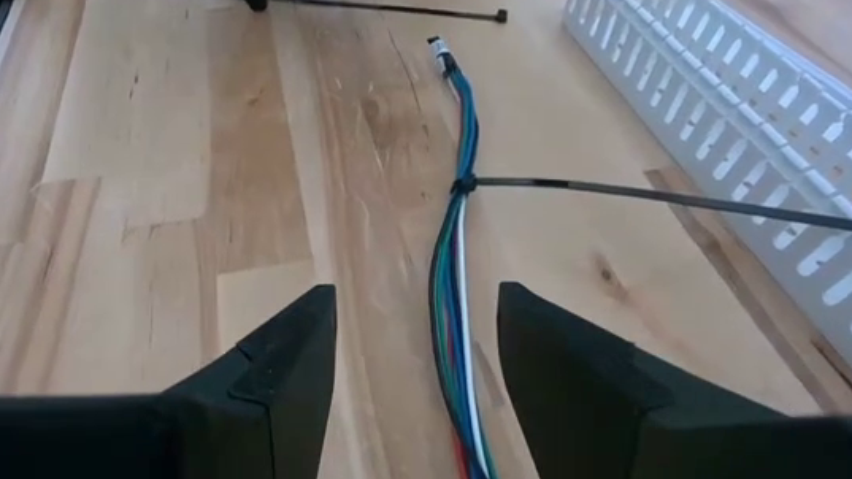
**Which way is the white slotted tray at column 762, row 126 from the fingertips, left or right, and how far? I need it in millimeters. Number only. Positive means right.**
+162

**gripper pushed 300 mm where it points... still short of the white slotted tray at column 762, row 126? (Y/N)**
N

